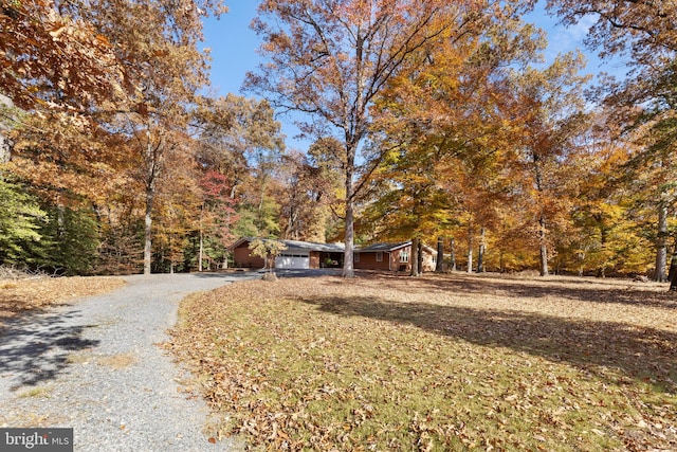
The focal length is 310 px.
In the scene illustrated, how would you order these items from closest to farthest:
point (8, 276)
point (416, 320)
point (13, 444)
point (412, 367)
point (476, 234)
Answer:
point (13, 444) < point (412, 367) < point (416, 320) < point (8, 276) < point (476, 234)

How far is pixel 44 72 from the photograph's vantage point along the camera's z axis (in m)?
4.03

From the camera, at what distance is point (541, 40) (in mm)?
20984

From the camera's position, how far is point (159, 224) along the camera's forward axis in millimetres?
25828

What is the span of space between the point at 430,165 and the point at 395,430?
1624 centimetres

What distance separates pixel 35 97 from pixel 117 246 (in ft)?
74.1

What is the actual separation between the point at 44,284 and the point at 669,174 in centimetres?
2454

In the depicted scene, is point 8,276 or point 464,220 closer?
point 8,276

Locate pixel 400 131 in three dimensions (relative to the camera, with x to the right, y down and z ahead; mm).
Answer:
(3226, -4908, 15953)

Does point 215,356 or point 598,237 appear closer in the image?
point 215,356

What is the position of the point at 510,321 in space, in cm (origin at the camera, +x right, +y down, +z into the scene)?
(449, 249, 800)

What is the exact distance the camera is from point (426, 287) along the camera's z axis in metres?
14.5

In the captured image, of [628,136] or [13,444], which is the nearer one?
[13,444]

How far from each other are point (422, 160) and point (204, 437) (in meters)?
16.9

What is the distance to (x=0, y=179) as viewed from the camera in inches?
464

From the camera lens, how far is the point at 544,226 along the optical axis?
834 inches

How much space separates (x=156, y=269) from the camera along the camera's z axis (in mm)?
28766

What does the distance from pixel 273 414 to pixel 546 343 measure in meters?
5.51

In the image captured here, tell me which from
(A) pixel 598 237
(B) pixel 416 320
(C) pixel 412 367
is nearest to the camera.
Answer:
(C) pixel 412 367

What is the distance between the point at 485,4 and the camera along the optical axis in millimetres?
14883

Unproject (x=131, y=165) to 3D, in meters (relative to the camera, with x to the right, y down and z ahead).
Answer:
(-13.93, -4.06, 20.61)

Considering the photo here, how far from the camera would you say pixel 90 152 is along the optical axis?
11.7m

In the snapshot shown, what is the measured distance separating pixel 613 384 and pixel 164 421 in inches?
238
